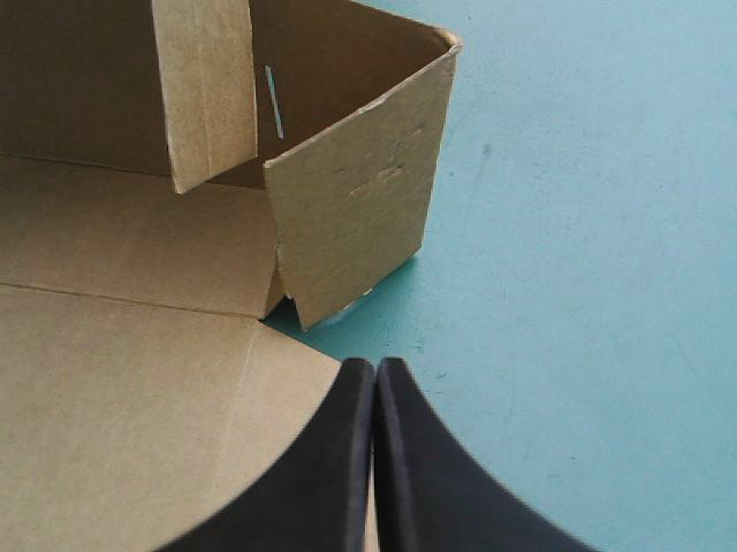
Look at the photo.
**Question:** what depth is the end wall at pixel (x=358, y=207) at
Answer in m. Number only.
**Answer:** 0.289

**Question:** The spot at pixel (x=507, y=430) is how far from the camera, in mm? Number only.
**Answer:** 346

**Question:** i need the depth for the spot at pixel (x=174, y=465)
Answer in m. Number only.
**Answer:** 0.322

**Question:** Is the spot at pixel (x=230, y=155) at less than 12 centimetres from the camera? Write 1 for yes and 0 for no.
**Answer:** 0

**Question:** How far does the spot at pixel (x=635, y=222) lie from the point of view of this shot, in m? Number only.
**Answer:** 0.419

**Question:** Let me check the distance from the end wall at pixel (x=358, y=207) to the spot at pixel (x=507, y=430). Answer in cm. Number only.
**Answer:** 16.9

